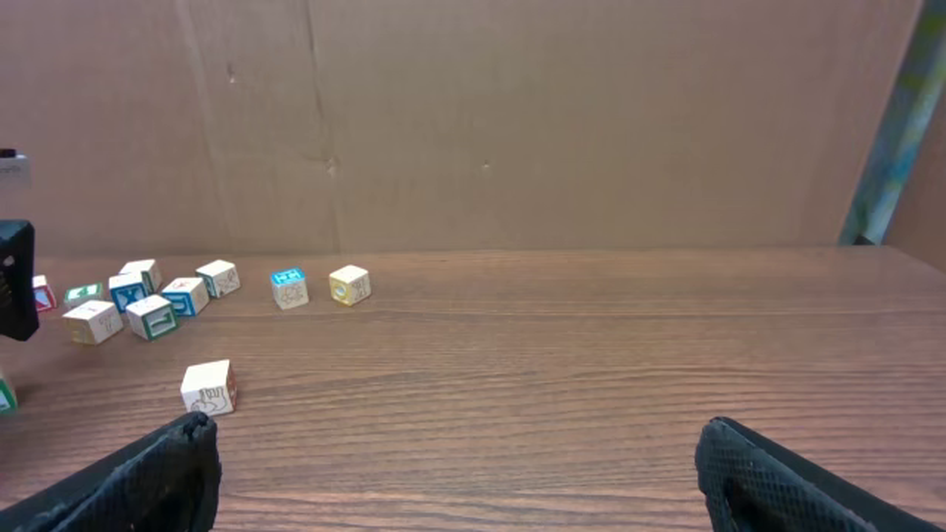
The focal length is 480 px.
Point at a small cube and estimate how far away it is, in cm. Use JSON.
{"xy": [152, 319], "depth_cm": 45.3}
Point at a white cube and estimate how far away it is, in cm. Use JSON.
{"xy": [218, 274], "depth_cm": 52.3}
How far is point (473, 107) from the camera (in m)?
0.565
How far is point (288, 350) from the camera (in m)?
0.438
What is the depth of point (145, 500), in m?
0.072
